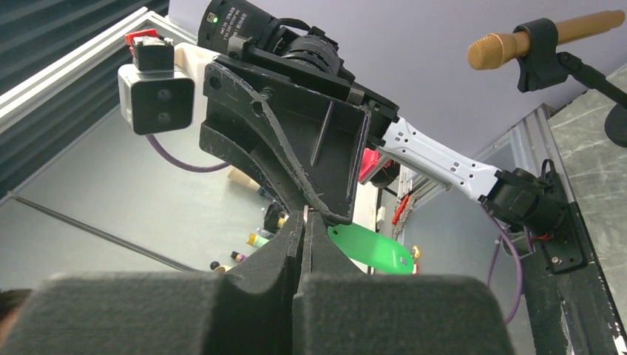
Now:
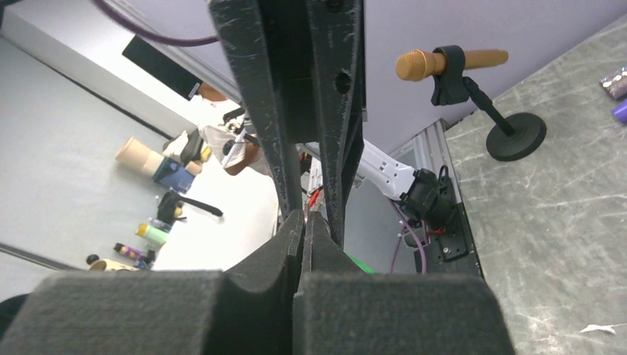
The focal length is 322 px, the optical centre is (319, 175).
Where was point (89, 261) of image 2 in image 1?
[212, 267]
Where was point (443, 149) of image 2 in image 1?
[547, 140]
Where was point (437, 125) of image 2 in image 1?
[538, 112]
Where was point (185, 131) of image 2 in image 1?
hidden
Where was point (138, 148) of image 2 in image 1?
hidden
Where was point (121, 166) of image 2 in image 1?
[232, 183]
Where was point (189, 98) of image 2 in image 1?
hidden
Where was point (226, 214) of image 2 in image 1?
hidden
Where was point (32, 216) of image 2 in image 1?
[170, 229]
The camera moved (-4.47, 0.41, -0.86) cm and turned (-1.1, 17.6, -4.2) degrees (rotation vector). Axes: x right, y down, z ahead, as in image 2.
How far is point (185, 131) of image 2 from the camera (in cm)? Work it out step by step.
Match in image 1: hidden, so can't triangulate
Depth ≈ 322.5 cm
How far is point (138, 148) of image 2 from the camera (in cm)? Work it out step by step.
Match in image 1: hidden, so can't triangulate
Depth ≈ 275.7 cm
